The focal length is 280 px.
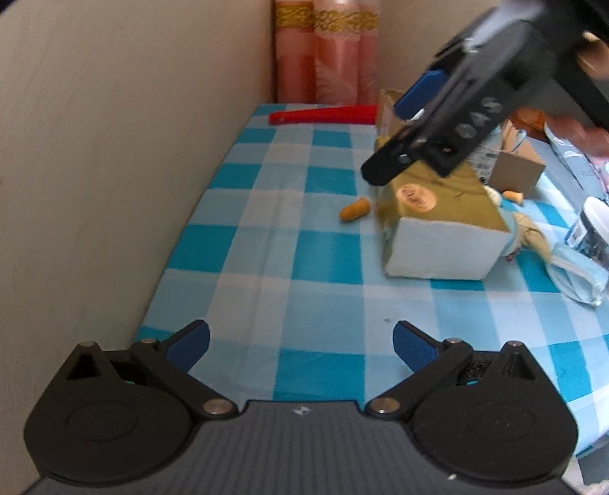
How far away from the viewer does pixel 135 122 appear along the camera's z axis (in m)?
0.157

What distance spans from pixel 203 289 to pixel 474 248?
0.680ft

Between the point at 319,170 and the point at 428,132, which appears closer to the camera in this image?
the point at 428,132

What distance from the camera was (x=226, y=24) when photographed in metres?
0.260

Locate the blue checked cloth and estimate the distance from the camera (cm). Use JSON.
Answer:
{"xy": [289, 244], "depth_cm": 24.1}

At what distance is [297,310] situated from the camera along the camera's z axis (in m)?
0.196

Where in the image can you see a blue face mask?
(574,274)

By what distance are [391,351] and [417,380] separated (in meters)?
0.114

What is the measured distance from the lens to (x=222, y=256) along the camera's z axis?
0.231 metres

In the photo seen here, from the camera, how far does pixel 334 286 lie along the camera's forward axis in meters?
0.211

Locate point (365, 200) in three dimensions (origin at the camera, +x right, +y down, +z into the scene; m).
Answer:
(0.061, -0.053, 0.258)

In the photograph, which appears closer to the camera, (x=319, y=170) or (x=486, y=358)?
(x=486, y=358)

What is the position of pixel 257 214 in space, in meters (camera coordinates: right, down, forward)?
(-0.042, -0.039, 0.266)

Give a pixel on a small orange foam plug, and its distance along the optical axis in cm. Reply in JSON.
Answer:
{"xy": [354, 209], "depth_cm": 25.5}

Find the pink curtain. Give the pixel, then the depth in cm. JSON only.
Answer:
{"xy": [327, 57], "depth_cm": 46.6}

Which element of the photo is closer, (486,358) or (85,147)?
(486,358)

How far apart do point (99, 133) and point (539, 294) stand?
0.371 metres

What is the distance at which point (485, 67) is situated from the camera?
7.9cm

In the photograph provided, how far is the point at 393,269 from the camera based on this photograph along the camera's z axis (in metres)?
0.207

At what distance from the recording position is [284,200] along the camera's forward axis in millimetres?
280

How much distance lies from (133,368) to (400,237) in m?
0.170

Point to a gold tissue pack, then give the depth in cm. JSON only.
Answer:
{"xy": [437, 206], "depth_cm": 18.1}

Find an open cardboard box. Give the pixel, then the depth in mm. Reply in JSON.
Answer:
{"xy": [515, 168], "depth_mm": 275}
